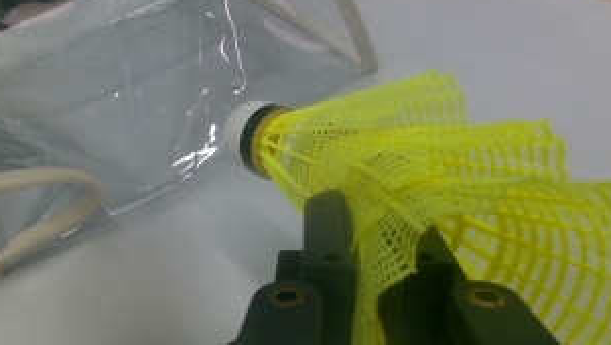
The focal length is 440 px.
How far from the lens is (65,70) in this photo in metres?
0.340

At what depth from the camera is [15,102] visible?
321 millimetres

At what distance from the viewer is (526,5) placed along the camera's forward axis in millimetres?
311

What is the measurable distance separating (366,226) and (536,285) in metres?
0.076

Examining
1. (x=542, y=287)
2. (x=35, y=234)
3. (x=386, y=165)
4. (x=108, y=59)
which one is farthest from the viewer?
(x=108, y=59)

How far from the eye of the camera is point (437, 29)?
0.307 m

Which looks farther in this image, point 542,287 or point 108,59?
point 108,59

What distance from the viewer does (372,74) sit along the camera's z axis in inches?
11.26

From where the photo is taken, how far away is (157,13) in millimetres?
378

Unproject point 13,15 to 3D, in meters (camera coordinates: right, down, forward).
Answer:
(-0.256, -0.137, 0.401)

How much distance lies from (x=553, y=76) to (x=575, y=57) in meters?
0.023

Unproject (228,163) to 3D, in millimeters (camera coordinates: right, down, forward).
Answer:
(-43, -5, 250)

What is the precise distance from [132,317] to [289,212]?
8.6 centimetres

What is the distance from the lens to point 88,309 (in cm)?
20.0

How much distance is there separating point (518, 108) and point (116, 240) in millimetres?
228

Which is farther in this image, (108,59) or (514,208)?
(108,59)

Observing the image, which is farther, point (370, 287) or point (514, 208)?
point (514, 208)

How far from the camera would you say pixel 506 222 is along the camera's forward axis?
0.451 ft

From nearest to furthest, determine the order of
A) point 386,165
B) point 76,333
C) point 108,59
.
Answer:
1. point 386,165
2. point 76,333
3. point 108,59

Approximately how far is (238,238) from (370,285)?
0.462ft

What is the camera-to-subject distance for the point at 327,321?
0.252ft

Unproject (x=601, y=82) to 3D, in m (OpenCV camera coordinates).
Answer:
(0.170, -0.052, 0.250)

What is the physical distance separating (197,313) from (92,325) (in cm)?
4.8
